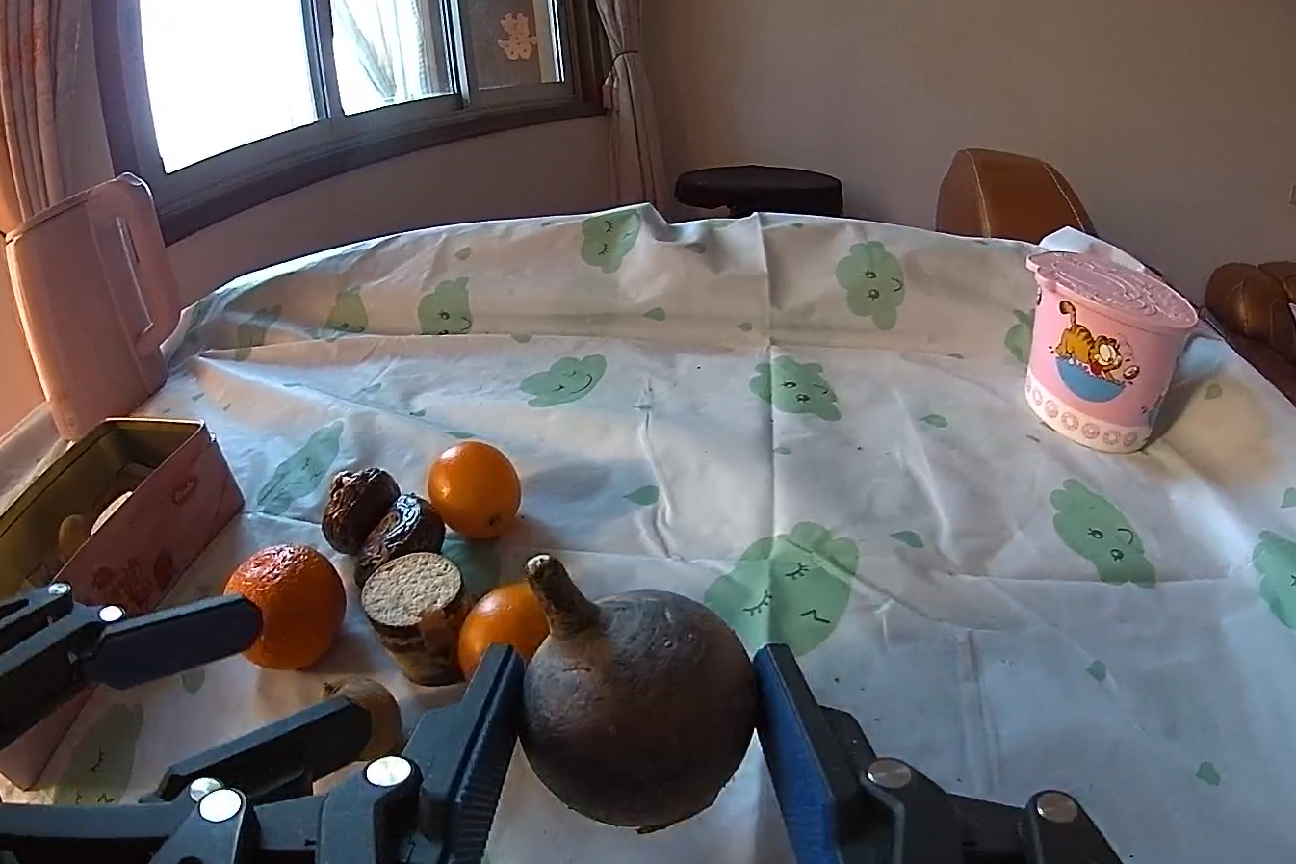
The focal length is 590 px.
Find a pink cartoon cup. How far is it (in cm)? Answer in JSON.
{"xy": [1110, 328], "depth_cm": 20.3}
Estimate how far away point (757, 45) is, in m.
1.788
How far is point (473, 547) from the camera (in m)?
0.220
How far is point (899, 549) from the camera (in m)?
0.198
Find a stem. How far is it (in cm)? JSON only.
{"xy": [570, 612], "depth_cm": 10.2}
